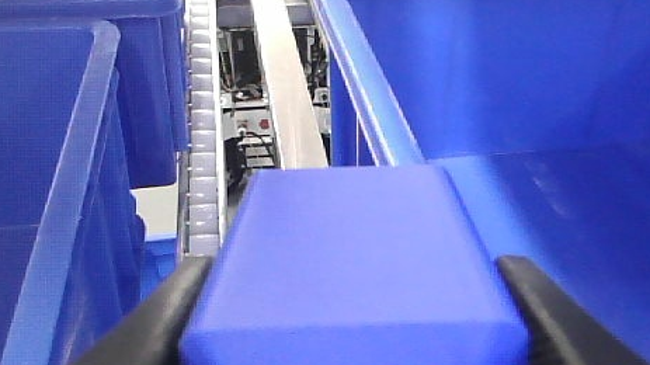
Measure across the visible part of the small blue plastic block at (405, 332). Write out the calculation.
Actual span ≈ 4.1 cm
Opposite edges: (186, 332), (525, 332)
Span in pixels = 525 - 186 = 339 px
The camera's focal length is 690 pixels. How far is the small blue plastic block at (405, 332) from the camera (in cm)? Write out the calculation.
Depth = focal length · actual span / span in pixels = 690 · 4.1 / 339 = 8.3 cm
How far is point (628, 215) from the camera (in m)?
0.538
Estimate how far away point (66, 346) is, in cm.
26.5
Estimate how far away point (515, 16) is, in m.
0.527
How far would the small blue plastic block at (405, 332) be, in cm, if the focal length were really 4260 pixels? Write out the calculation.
Depth = focal length · actual span / span in pixels = 4260 · 4.1 / 339 = 51.5 cm
